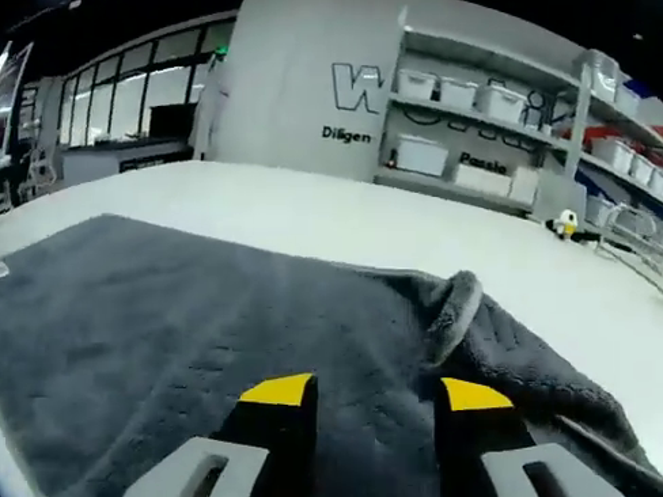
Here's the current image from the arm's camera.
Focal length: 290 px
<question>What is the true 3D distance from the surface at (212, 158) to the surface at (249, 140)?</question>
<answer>It's about 0.43m.</answer>
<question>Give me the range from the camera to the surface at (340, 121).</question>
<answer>About 2.48m from the camera.</answer>
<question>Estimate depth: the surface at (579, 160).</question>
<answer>Estimated at 1.97m.</answer>
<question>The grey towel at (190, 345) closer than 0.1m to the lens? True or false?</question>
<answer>false</answer>
